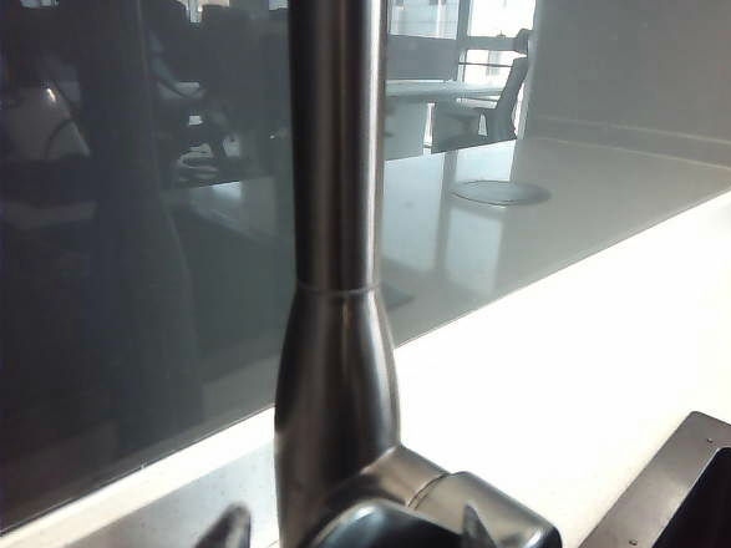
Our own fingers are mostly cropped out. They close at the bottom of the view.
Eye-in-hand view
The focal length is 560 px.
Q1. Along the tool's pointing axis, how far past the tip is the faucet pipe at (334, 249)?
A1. 0.078 m

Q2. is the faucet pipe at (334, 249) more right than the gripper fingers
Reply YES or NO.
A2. NO

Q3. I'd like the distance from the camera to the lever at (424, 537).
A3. 0.102 m

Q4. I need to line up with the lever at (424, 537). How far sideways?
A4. right: 0.012 m

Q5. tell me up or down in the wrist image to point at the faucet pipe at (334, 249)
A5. up

